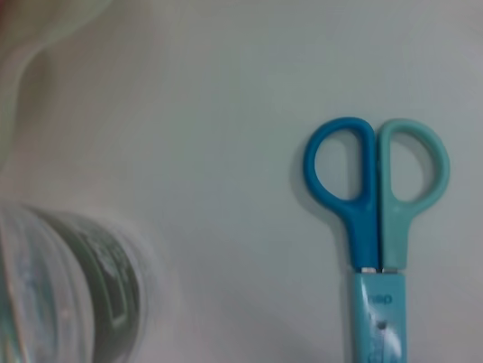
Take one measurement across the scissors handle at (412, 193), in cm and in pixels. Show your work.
Real span ≈ 2.3 cm
Endpoints: (380, 194), (442, 193)
Apparent span = √((442 - 380)² + (194 - 193)²) = 62 px
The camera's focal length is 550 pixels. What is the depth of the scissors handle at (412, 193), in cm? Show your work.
Depth = focal length × real span / apparent span = 550 × 2.3 / 62 = 20.4 cm
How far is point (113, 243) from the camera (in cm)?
16.7
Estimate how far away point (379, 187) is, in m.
0.203
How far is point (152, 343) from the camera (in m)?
0.194
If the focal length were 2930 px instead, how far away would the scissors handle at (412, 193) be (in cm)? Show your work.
Depth = focal length × real span / apparent span = 2930 × 2.3 / 62 = 108.7 cm
